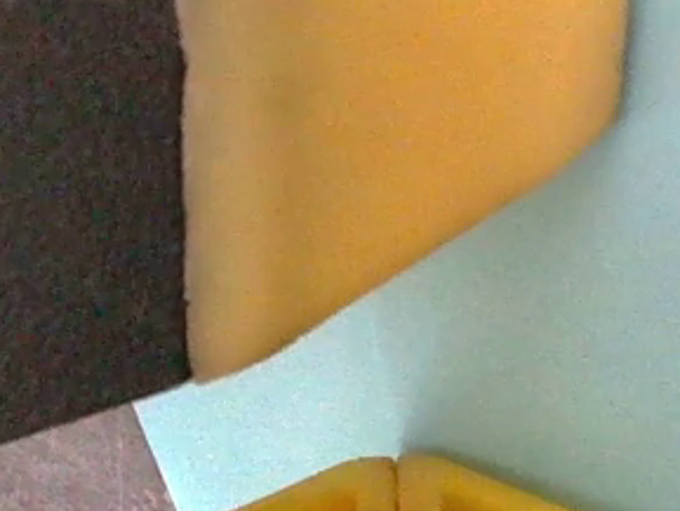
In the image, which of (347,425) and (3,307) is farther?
(347,425)

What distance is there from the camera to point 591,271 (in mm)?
79

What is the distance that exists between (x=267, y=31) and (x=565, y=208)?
0.134 feet

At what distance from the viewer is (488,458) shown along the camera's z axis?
0.090 m

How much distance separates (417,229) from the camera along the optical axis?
0.058 m

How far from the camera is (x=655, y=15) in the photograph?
0.071 metres

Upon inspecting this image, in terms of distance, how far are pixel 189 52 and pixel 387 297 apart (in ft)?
0.171

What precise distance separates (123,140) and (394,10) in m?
0.017

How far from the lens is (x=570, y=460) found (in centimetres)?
8.4

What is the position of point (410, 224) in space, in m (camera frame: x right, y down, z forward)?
(0.004, -0.002, 0.057)

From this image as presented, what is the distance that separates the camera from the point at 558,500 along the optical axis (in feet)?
0.281

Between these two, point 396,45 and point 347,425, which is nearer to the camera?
point 396,45

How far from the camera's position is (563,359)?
0.271ft

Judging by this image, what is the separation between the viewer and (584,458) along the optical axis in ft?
0.273

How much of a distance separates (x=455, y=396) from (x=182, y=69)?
5.4cm

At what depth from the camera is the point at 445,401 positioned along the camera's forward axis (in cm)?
9.3

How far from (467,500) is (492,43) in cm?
4.3

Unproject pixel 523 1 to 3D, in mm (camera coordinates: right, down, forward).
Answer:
(12, -17, 59)

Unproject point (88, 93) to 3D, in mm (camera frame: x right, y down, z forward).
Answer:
(-13, -8, 47)
